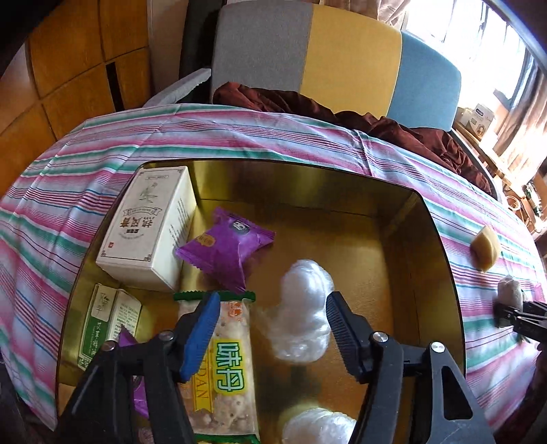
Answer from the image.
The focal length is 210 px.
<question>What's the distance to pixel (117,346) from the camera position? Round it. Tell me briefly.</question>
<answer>Seen from the camera, pixel (117,346) lies at a depth of 6 centimeters.</answer>
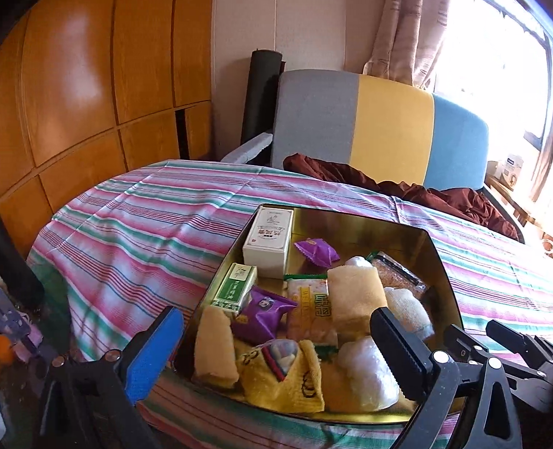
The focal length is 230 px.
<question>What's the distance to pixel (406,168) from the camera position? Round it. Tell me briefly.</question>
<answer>Seen from the camera, pixel (406,168) lies at a depth of 89 centimeters.</answer>
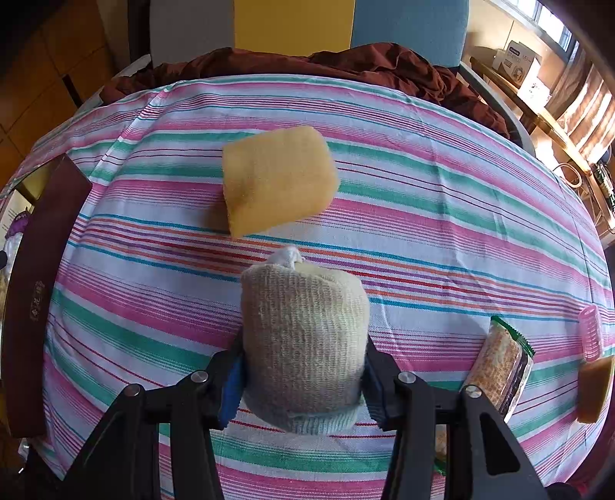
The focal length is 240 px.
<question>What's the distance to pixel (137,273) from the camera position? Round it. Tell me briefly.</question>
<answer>Seen from the camera, pixel (137,273) lies at a depth of 13 centimeters.</answer>
